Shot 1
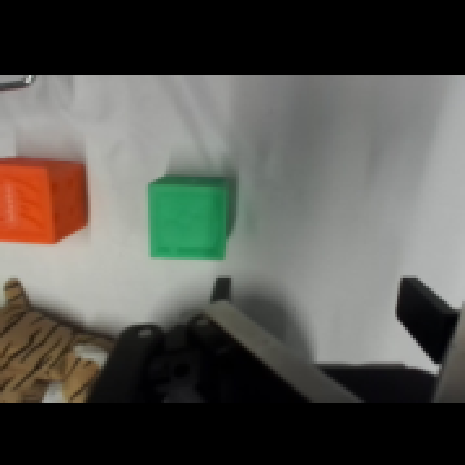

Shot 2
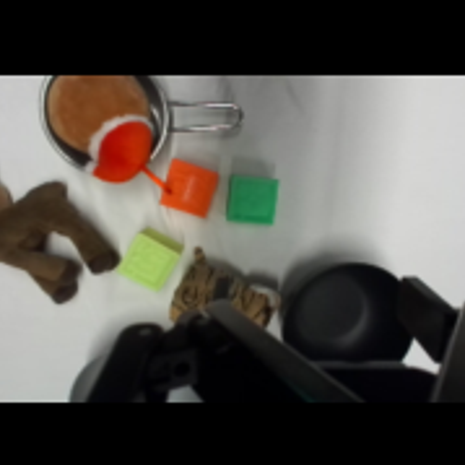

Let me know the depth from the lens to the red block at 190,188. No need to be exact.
Roughly 36 centimeters.
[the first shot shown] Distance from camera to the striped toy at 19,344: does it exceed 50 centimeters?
no
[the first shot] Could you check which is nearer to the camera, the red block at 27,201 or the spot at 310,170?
Pretty sure it's the red block at 27,201.
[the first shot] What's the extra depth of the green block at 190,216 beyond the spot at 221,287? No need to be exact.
Close to 9 centimeters.
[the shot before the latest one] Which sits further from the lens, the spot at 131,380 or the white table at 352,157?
the white table at 352,157
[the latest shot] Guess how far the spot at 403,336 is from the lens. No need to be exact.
That's 43 centimeters.
